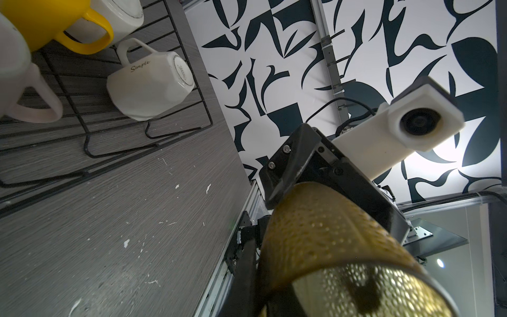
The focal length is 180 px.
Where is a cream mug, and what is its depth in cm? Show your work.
Pixel: (152, 84)
Edges: (137, 120), (160, 52)
Apparent size = sqrt((160 - 137)^2 + (120 - 52)^2) = 72 px
True size ≈ 11.4 cm
Depth = focal length * true size / apparent size = 180 * 11.4 / 72 = 28.5 cm
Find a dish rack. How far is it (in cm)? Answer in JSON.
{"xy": [83, 151], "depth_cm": 24.5}
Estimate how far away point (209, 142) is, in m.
0.561
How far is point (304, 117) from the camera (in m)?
0.728
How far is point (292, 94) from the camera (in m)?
0.712
